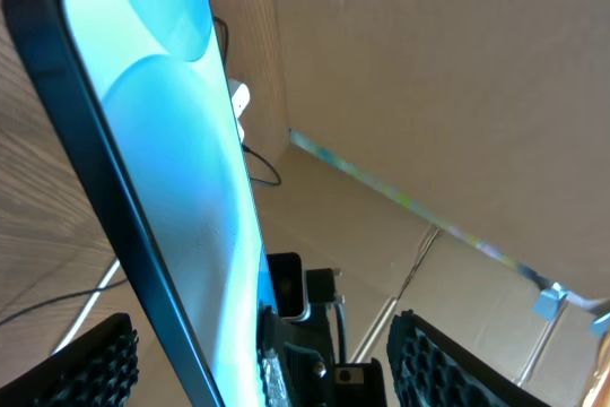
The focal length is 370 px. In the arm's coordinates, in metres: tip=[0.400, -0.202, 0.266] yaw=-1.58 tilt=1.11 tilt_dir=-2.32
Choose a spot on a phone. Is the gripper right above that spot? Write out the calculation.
Phone: at (121, 55)
Going straight down, the gripper lands at: (229, 317)
Offset right in the picture: about 0.016 m (measured parallel to the ground, though from here the point appears left of the landing spot)
Offset up in the picture: about 0.060 m
Picture right, in the arm's axes = (cos(yaw), sin(yaw)) = (cos(-1.58), sin(-1.58)) = (-0.009, -1.000)
Picture up, in the arm's axes = (-sin(yaw), cos(yaw)) = (1.000, -0.009)
Move = offset right * picture right + offset up * picture up = 0.016 * (-0.009, -1.000) + 0.060 * (1.000, -0.009) = (0.060, -0.017) m
Goal = tip + move = (0.400, -0.202) + (0.060, -0.017) = (0.460, -0.219) m
Distance to move = sqrt(0.060^2 + (-0.017)^2) = 0.062 m
Lined up (within 0.02 m)? 0.062 >= 0.02, so no
